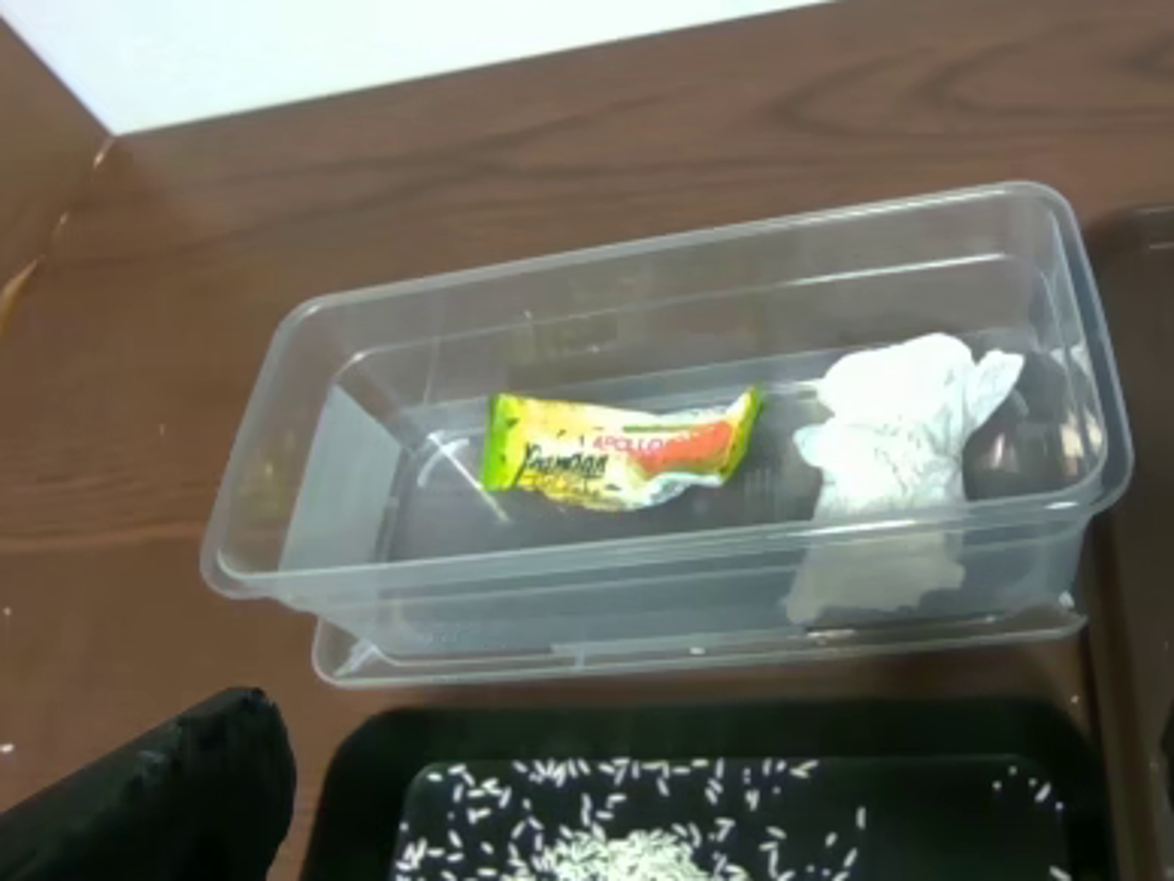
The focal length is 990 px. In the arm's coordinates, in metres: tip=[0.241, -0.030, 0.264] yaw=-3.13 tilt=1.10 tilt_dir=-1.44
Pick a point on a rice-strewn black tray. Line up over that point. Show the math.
Rice-strewn black tray: at (960, 831)
Spot straight below the gripper: below the picture
Error right in the picture ≈ 0.025 m
Error up in the picture ≈ 0.046 m
Picture right, in the arm's axes = (cos(yaw), sin(yaw)) = (cos(-3.13), sin(-3.13)) = (-1.000, -0.012)
Picture up, in the arm's axes = (-sin(yaw), cos(yaw)) = (0.012, -1.000)
Move = error right * picture right + error up * picture up = 0.025 * (-1.000, -0.012) + 0.046 * (0.012, -1.000) = (-0.024, -0.046) m
Target = tip + move = (0.241, -0.030) + (-0.024, -0.046) = (0.217, -0.076) m
Length of the move = sqrt((-0.024)^2 + (-0.046)^2) = 0.052 m
Lined up before moving (within 0.02 m)? 0.052 >= 0.02, so no
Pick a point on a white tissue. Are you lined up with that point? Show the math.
White tissue: at (912, 398)
Spot straight below the gripper: below the picture
Error right in the picture ≈ 0.025 m
Error up in the picture ≈ 0.201 m
Picture right, in the arm's axes = (cos(yaw), sin(yaw)) = (cos(-3.13), sin(-3.13)) = (-1.000, -0.012)
Picture up, in the arm's axes = (-sin(yaw), cos(yaw)) = (0.012, -1.000)
Move = error right * picture right + error up * picture up = 0.025 * (-1.000, -0.012) + 0.201 * (0.012, -1.000) = (-0.023, -0.201) m
Target = tip + move = (0.241, -0.030) + (-0.023, -0.201) = (0.218, -0.231) m
Length of the move = sqrt((-0.023)^2 + (-0.201)^2) = 0.202 m
Lined up (within 0.02 m)? 0.202 >= 0.02, so no
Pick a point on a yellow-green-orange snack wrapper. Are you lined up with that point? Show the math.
Yellow-green-orange snack wrapper: at (603, 458)
Spot straight below the gripper: below the picture
Error right in the picture ≈ -0.107 m
Error up in the picture ≈ 0.197 m
Picture right, in the arm's axes = (cos(yaw), sin(yaw)) = (cos(-3.13), sin(-3.13)) = (-1.000, -0.012)
Picture up, in the arm's axes = (-sin(yaw), cos(yaw)) = (0.012, -1.000)
Move = error right * picture right + error up * picture up = -0.107 * (-1.000, -0.012) + 0.197 * (0.012, -1.000) = (0.109, -0.196) m
Target = tip + move = (0.241, -0.030) + (0.109, -0.196) = (0.350, -0.226) m
Length of the move = sqrt(0.109^2 + (-0.196)^2) = 0.224 m
Lined up (within 0.02 m)? 0.224 >= 0.02, so no
